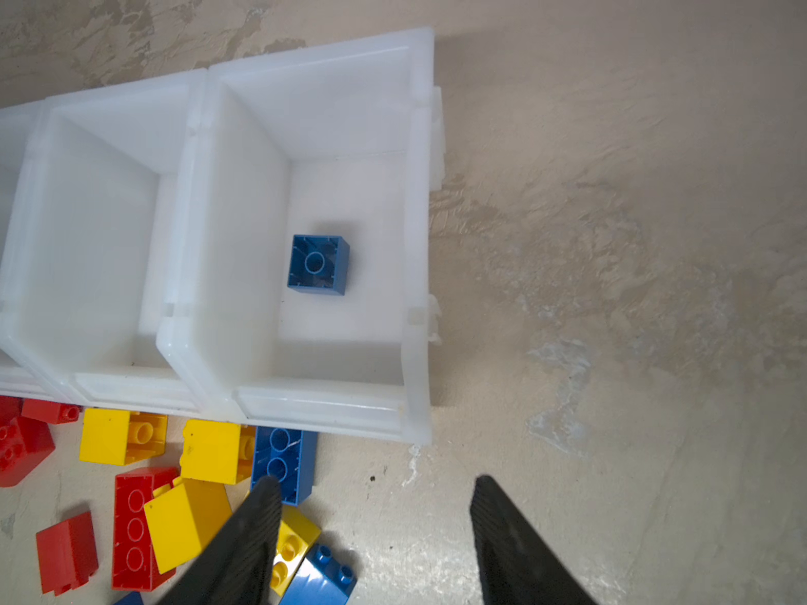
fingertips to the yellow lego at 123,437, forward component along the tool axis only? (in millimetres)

103 millimetres ahead.

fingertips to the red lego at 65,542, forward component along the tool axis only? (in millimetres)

86 millimetres ahead.

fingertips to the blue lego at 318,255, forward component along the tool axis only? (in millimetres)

146 millimetres ahead.

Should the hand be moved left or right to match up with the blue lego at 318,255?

Confirmed: left.

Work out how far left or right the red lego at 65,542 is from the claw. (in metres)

It comes to 0.224 metres left.

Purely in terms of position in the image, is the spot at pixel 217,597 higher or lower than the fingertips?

In the image, the spot at pixel 217,597 appears lower than the fingertips.

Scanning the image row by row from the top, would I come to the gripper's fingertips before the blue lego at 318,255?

No.

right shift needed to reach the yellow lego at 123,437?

no

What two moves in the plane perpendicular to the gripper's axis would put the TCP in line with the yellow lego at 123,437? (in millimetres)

Shift 167 millimetres left and 86 millimetres down.

